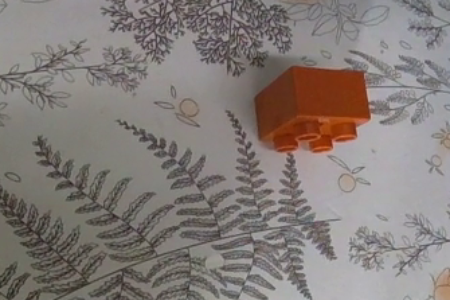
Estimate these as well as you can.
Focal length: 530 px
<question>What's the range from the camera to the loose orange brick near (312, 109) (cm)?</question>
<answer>18.4 cm</answer>
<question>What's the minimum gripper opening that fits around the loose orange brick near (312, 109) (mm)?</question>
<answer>44 mm</answer>
